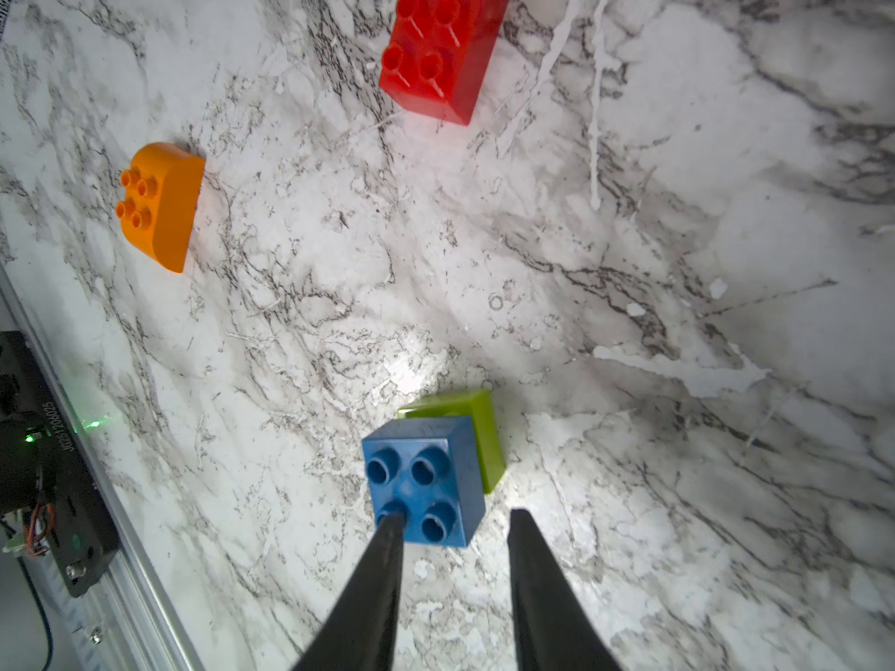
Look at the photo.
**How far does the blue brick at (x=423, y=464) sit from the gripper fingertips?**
2.3 cm in a straight line.

